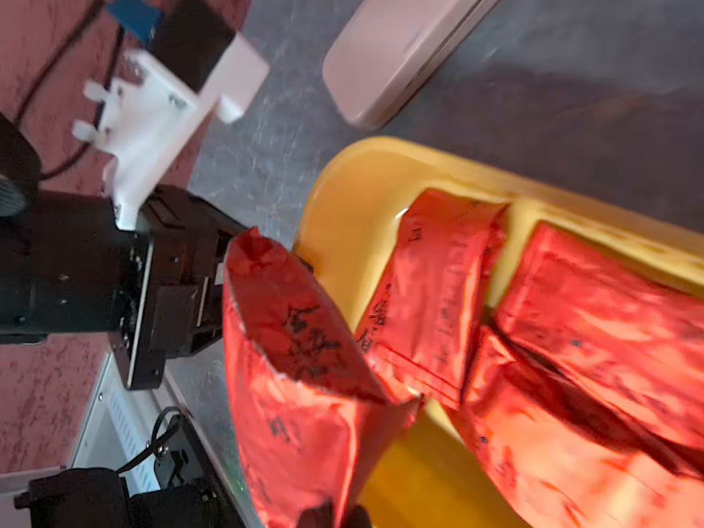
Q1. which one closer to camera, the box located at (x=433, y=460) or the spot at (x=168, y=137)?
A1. spot at (x=168, y=137)

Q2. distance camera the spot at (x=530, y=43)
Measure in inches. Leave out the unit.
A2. 11.1

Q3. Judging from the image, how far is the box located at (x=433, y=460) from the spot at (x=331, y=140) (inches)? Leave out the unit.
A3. 9.2

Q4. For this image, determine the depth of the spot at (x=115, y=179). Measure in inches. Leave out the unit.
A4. 8.0

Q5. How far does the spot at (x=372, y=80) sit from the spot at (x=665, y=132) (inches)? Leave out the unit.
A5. 6.7

